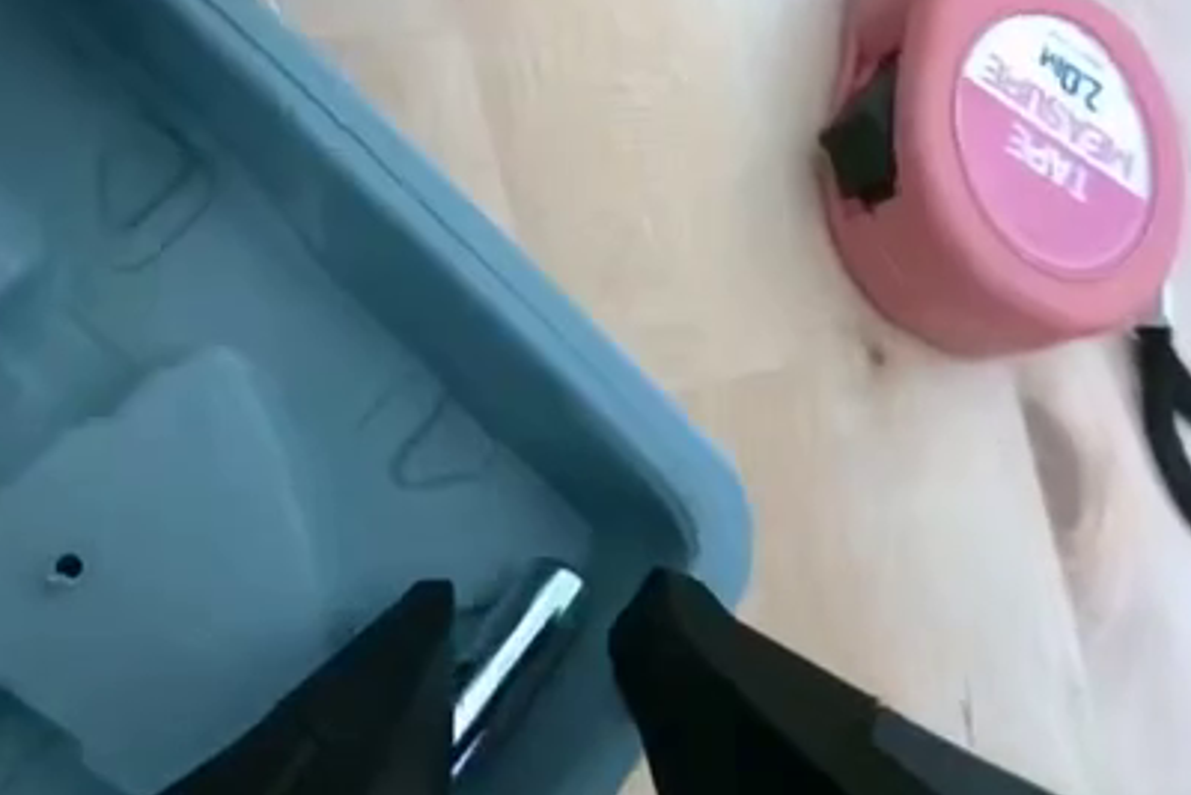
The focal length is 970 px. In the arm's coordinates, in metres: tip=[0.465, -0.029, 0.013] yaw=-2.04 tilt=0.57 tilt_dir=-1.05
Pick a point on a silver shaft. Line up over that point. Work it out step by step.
Silver shaft: at (528, 623)
Going straight down, the gripper lands at: (532, 615)
Gap right in the image ~ -0.001 m
Gap up in the image ~ 0.000 m
Image right, in the arm's axes = (cos(yaw), sin(yaw)) = (cos(-2.04), sin(-2.04)) = (-0.452, -0.892)
Image up, in the arm's axes = (-sin(yaw), cos(yaw)) = (0.892, -0.452)
Move = gap right * image right + gap up * image up = -0.001 * (-0.452, -0.892) + 0.000 * (0.892, -0.452) = (0.000, 0.001) m
Target = tip + move = (0.465, -0.029) + (0.000, 0.001) = (0.465, -0.028) m
Distance to move = sqrt(0.000**2 + 0.001**2) = 0.001 m
Lined up already (within 0.02 m)? 0.001 < 0.02, so yes
